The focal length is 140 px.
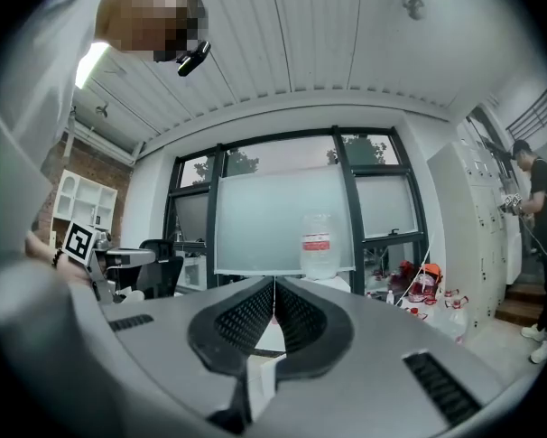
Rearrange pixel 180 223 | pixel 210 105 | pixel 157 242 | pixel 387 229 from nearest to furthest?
1. pixel 157 242
2. pixel 387 229
3. pixel 210 105
4. pixel 180 223

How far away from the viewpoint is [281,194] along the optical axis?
1621mm

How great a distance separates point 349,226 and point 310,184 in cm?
65.8

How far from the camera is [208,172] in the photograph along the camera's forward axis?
1930 mm

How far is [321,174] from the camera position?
1557 mm

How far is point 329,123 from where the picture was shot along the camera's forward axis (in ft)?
4.97

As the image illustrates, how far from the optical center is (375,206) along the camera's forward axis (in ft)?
4.40

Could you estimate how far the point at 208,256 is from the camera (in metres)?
1.60

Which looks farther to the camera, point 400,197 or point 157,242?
point 400,197

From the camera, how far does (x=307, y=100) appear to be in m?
1.28

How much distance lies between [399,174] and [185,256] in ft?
10.41

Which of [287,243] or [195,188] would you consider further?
[195,188]

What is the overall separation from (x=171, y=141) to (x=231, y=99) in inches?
47.11

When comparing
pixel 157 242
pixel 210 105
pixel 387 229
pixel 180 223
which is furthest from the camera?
pixel 180 223

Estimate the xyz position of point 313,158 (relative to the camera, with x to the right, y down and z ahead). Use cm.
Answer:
(52.2, -78.6, 163.9)

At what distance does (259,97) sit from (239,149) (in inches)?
31.44

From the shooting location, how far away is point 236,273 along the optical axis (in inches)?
62.29

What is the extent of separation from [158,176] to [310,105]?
7.935ft

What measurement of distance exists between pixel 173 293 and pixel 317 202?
178.0 cm

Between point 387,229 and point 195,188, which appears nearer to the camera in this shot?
point 387,229

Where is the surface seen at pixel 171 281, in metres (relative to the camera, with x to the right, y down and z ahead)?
(-0.919, 0.572, 1.024)

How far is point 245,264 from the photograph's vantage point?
1.58 metres

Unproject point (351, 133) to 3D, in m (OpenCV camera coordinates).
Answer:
(1.082, -1.183, 1.534)
